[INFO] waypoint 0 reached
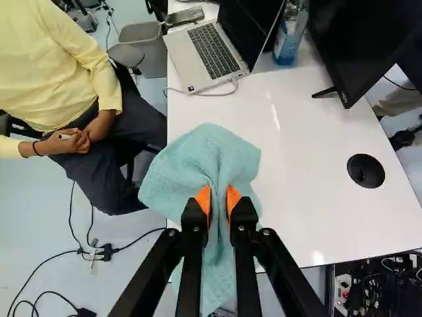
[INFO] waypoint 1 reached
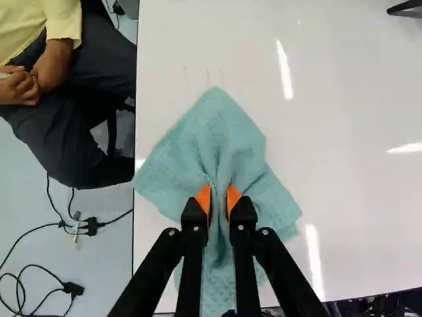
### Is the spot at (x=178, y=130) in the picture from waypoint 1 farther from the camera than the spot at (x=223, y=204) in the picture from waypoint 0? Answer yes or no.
yes

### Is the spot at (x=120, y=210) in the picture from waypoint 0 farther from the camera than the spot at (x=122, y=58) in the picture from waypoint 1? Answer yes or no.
yes

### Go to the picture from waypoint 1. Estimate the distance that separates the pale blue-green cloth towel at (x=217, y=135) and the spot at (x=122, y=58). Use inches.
19.1

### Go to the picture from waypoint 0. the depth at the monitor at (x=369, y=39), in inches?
12.4

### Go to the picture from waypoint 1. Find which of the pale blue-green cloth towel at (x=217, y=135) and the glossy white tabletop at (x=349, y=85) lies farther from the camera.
glossy white tabletop

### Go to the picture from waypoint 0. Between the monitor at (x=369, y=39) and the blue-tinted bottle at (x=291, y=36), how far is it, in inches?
7.8

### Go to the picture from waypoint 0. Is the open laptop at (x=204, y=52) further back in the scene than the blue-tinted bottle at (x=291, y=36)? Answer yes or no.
yes

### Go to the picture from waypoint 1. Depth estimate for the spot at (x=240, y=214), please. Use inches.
5.2

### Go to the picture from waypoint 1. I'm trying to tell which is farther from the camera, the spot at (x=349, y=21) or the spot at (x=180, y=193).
spot at (x=349, y=21)

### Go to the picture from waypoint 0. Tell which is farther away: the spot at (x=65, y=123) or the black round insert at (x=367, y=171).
spot at (x=65, y=123)

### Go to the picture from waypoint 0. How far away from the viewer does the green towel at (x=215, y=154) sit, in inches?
7.9

